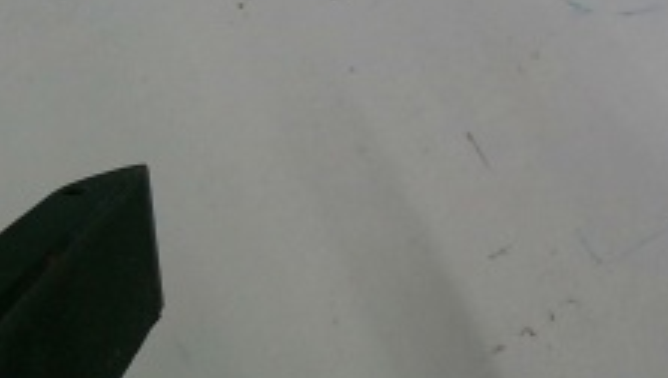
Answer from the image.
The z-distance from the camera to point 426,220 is 229mm.
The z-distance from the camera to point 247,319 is 228mm.
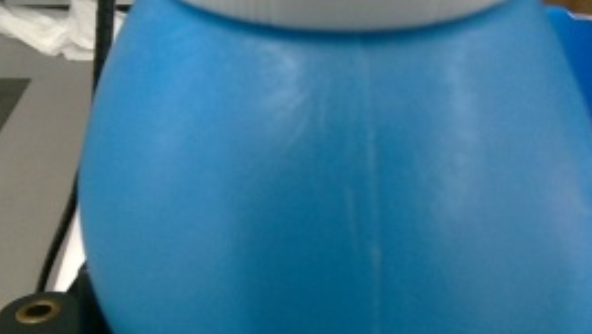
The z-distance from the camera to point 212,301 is 56mm.
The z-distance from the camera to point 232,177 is 53mm.
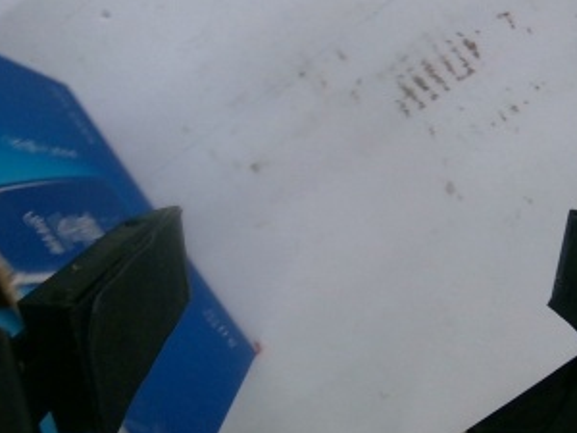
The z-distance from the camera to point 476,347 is 302mm.
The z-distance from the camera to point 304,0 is 297mm.
